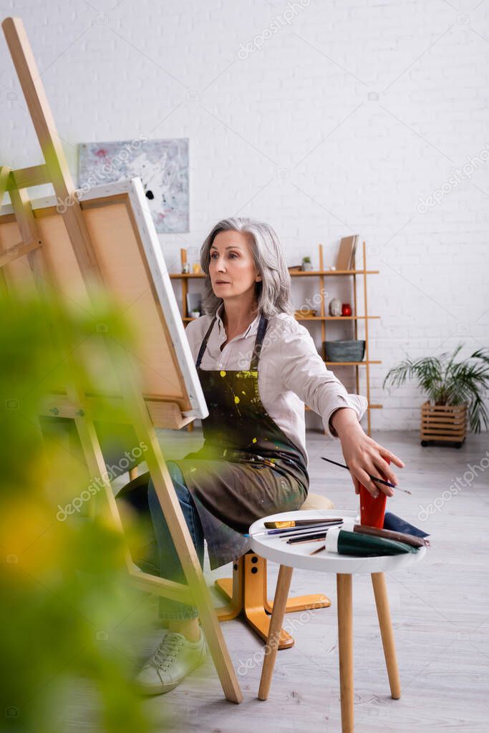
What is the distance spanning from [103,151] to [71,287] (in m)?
5.28

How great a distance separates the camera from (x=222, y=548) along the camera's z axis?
1585 millimetres

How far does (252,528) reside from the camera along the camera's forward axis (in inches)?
51.6

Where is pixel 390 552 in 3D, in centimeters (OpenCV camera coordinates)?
(26, 33, 111)

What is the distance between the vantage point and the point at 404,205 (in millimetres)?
4934

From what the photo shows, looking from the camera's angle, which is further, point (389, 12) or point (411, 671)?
point (389, 12)

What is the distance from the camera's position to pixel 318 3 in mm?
4910

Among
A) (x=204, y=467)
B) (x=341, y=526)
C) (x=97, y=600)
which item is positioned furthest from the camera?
(x=204, y=467)

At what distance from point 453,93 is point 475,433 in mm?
2576

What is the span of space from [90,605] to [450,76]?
5278 millimetres

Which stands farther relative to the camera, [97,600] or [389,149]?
[389,149]

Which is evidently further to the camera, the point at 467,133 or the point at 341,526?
the point at 467,133

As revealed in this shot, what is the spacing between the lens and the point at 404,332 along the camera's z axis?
4980 millimetres

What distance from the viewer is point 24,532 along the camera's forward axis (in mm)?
316

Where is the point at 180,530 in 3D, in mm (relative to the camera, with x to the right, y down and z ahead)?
(-132, 335, 1297)

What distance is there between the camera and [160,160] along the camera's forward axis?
5.23 metres

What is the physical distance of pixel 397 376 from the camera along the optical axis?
16.3 ft

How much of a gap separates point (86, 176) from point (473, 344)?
3471 mm

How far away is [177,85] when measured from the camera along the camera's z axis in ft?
17.0

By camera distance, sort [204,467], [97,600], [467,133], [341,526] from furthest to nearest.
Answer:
[467,133] > [204,467] > [341,526] > [97,600]

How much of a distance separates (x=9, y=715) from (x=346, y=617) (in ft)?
3.25

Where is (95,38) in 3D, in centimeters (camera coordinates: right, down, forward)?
(-125, -275, 529)

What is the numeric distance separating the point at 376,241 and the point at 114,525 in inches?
191
